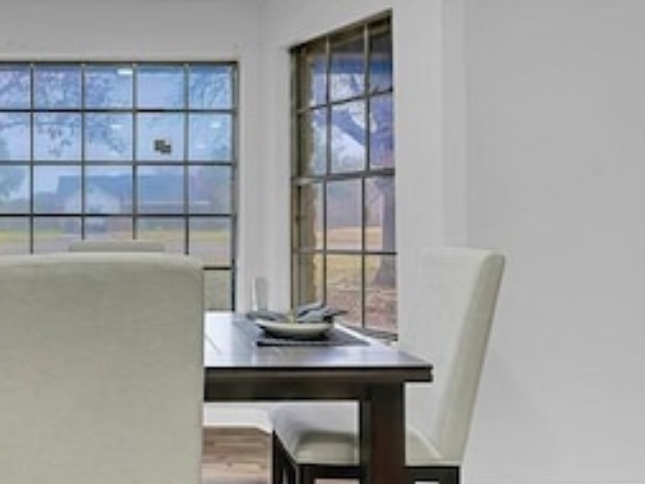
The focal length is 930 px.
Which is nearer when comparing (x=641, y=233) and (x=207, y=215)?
(x=641, y=233)

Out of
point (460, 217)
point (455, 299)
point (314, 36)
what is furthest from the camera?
point (314, 36)

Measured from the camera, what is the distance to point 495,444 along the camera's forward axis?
12.2ft

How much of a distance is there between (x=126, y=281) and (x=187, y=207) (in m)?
3.30

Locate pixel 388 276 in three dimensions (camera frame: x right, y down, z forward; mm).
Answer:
(273, 154, 4200)

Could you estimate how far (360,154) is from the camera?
439 cm

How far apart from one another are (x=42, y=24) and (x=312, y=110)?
1470 mm

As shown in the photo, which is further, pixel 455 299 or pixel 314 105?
pixel 314 105

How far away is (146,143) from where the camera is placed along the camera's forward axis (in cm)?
495

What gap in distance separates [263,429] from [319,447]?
2.42 metres

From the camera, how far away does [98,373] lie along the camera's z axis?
1.75 metres

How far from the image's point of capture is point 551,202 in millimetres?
3801

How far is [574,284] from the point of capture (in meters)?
3.81

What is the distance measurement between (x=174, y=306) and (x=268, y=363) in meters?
0.45

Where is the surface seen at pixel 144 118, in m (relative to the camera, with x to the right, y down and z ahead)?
(-0.96, -0.67, 4.94)

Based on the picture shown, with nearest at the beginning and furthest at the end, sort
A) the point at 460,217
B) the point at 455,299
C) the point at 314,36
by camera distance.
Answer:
the point at 455,299 → the point at 460,217 → the point at 314,36

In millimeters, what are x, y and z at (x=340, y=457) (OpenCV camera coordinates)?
(43, 580, 2528)

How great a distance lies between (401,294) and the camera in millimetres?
3998

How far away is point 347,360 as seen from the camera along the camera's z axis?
2215 millimetres

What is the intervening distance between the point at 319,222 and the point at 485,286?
7.15ft

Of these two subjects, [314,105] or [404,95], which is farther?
[314,105]

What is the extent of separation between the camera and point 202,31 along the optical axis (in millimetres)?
4909

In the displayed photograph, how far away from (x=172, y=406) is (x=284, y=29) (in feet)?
10.7
